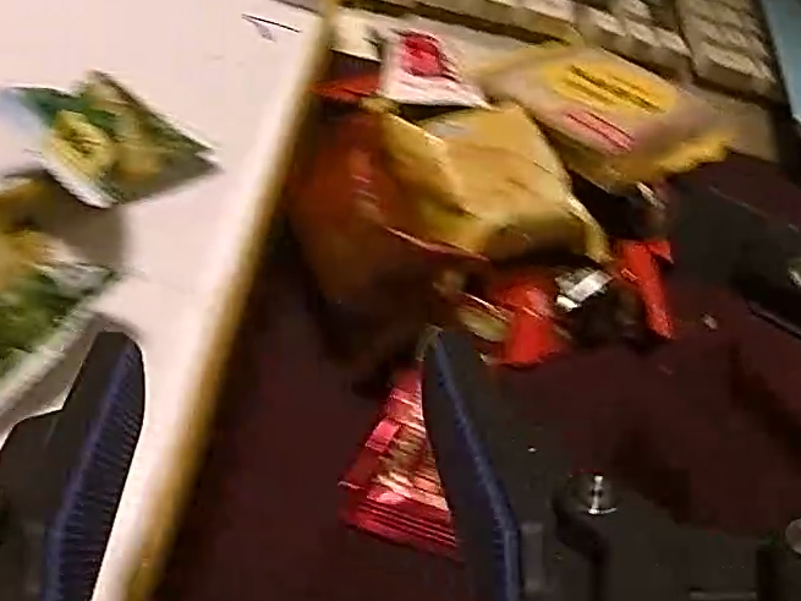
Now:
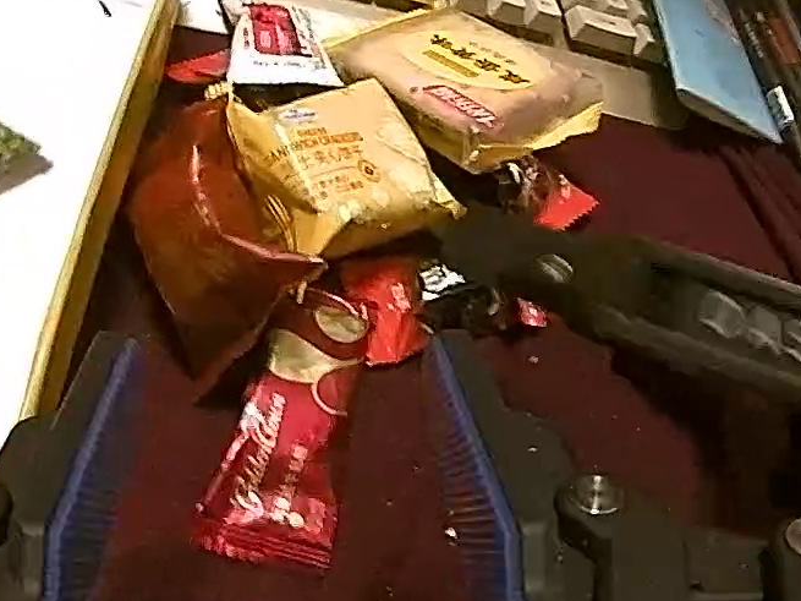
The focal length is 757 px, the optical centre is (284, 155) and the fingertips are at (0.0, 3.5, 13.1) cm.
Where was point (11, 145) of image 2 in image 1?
[182, 146]
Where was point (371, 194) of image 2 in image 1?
[516, 203]
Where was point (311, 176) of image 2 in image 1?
[464, 184]
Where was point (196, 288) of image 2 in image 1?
[359, 281]
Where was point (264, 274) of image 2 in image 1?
[426, 270]
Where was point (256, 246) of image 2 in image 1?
[421, 242]
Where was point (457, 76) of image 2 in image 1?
[594, 102]
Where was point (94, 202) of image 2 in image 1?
[257, 202]
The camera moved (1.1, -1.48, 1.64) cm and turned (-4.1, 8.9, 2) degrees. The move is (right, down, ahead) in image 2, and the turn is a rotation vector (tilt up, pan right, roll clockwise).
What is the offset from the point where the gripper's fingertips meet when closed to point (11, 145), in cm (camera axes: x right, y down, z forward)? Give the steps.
Match in image 1: (182, 146)
Lens distortion: small
Corrected for the turn = (182, 146) rotated by (4.1, -8.9, -2) degrees = (57, 96)
Disparity in y = 96 - 145 = -49 px
Pixels from centre = 96 - 155 = -59 px
Depth = (focal length × move down - pixels from centre × move ahead) / disparity = (757 × (-1.48) - (-59) × 1.64) / (-49) = (-1120.36 - (-96.76)) / (-49) = -1023.6 / (-49) = 20.9 cm
Right of the camera ≈ -7.9 cm
Down from the camera ≈ -0.3 cm
From the fingertips = (right, down, depth) - fingertips = (-7.9, -0.3, 20.9) - (0.0, 3.5, 13.1) = (-7.9, -3.8, 7.8) cm
Between the fingers? no
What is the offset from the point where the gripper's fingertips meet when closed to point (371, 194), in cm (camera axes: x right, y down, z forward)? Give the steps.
Match in image 1: (516, 203)
Lens distortion: small
Corrected for the turn = (516, 203) rotated by (4.1, -8.9, -2) degrees = (393, 142)
Disparity in y = 142 - 194 = -52 px
Pixels from centre = 142 - 155 = -13 px
Depth = (focal length × move down - pixels from centre × move ahead) / disparity = (757 × (-1.48) - (-13) × 1.64) / (-52) = (-1120.36 - (-21.32)) / (-52) = -1099.04 / (-52) = 21.1 cm
Right of the camera = (x - centre x) × depth / focal length = (371 - 284) × 21.1 / 757 = 2.4 cm
Down from the camera = (y - centre y) × depth / focal length = (194 - 155) × 21.1 / 757 = 1.1 cm
From the fingertips = (right, down, depth) - fingertips = (2.4, 1.1, 21.1) - (0.0, 3.5, 13.1) = (2.4, -2.4, 8.0) cm
Between the fingers? no
